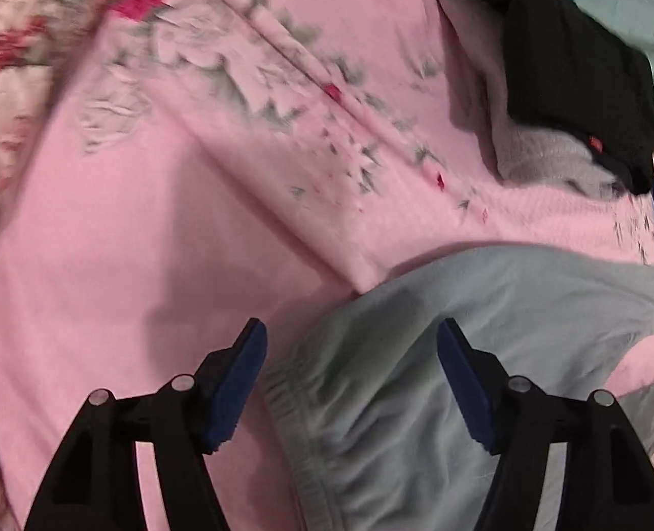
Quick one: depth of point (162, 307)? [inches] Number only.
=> 5
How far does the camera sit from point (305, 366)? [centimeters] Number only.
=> 14
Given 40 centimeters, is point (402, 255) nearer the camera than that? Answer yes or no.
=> Yes
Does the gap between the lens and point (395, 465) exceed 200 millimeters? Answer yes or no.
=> No
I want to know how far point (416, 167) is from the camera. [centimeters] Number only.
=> 18
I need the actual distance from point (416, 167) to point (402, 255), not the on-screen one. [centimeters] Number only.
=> 6
